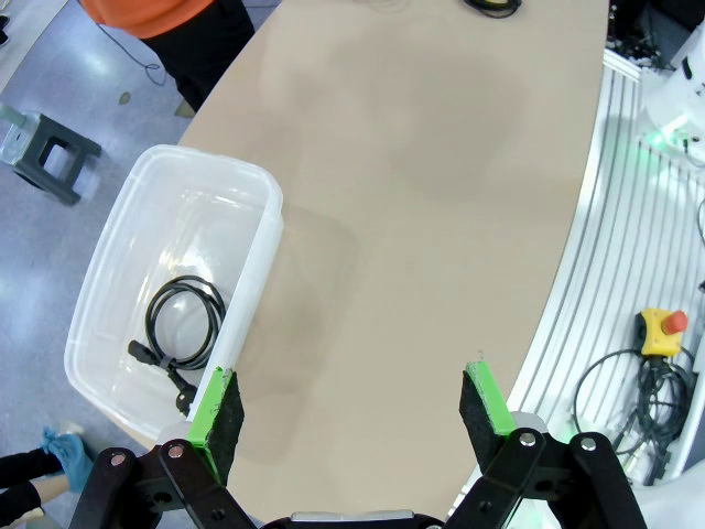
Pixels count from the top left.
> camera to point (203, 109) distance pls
59.4 centimeters or so.
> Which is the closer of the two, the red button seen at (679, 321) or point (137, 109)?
The nearer one is the red button seen at (679, 321).
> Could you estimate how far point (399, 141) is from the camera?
Somewhere near 54.9 centimeters.
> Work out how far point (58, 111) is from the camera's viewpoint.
About 175.6 centimeters from the camera.
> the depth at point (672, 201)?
63.7 centimeters.
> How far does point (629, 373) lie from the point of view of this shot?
About 58.6 centimeters from the camera.
